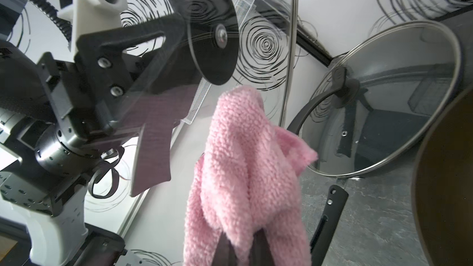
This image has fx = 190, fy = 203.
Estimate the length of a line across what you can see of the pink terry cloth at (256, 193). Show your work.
True span ≈ 5.3 cm
Opposite edges: (190, 190), (300, 196)
Span in pixels = √((300 − 190)² + (196 − 190)²) = 110 px
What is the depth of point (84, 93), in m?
0.131
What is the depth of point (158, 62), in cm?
12.4
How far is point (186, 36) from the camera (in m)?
0.120
